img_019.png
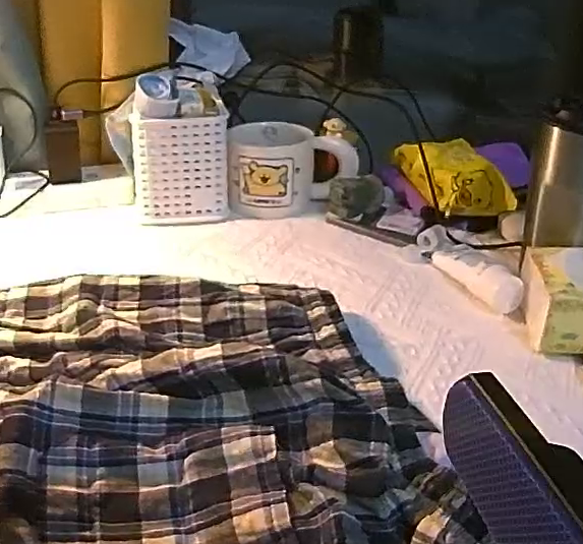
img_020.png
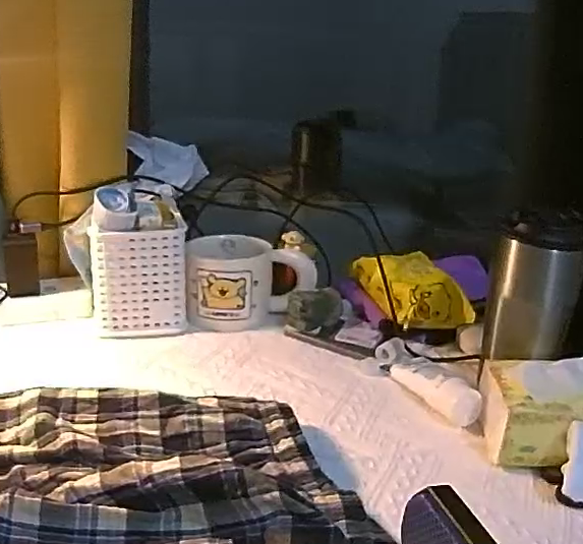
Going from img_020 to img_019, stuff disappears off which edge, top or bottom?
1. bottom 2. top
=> 2.
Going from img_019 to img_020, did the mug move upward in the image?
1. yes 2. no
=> 2.
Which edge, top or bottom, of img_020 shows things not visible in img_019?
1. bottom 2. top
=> 2.
